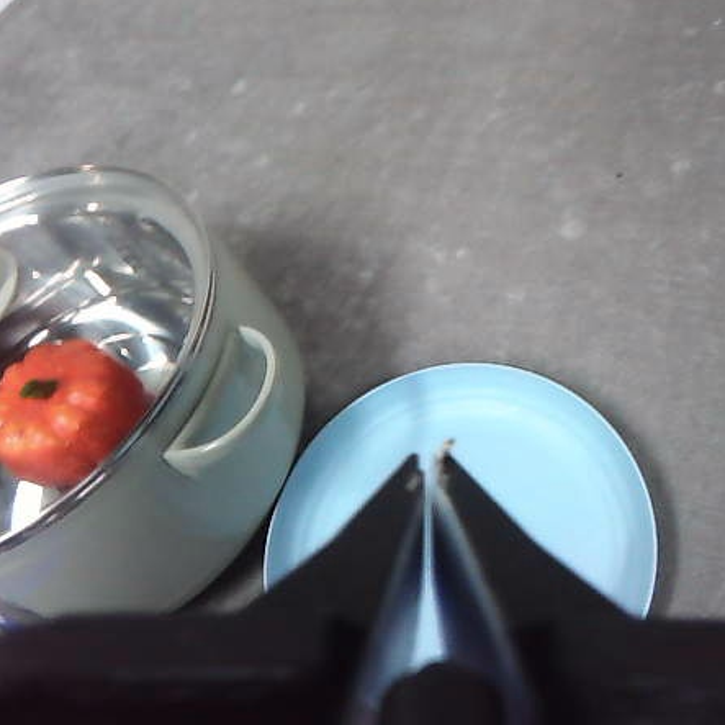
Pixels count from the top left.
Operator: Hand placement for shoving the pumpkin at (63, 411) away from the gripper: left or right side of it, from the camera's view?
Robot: right
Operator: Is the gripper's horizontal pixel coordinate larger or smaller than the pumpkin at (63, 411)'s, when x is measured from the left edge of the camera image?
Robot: larger
